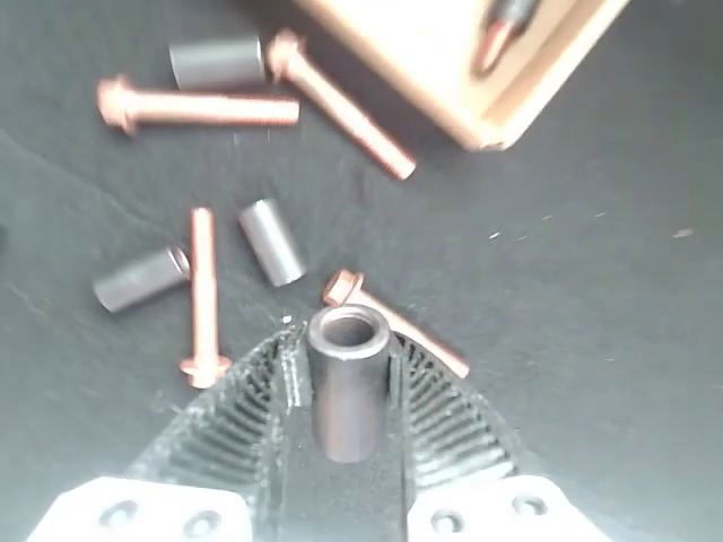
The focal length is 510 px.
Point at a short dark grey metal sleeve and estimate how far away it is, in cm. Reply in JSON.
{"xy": [348, 395], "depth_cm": 12.3}
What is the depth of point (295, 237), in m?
0.225
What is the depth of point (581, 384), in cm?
25.0
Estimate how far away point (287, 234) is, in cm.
21.2
